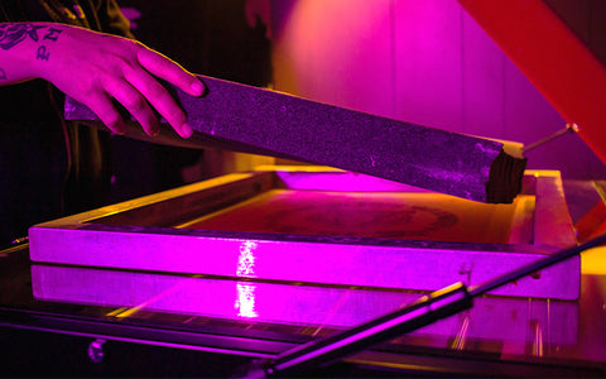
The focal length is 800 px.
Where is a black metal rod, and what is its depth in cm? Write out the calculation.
Pixel: (374, 331)
Edges: (265, 372), (467, 293)
Size in pixels = sqrt((467 - 265)^2 + (372 - 293)^2) = 217 px
Actual size: about 15.6 cm
Depth = focal length * actual size / size in pixels = 800 * 15.6 / 217 = 57.5 cm
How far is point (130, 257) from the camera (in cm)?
84.1
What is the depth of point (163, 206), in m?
1.062
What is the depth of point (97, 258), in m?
0.852
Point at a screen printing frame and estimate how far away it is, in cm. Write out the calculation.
Pixel: (326, 254)
Edges: (30, 231), (572, 243)
Size in pixels = sqrt((572 - 30)^2 + (243 - 231)^2) = 542 px
Actual size: about 55.9 cm
Depth = focal length * actual size / size in pixels = 800 * 55.9 / 542 = 82.5 cm
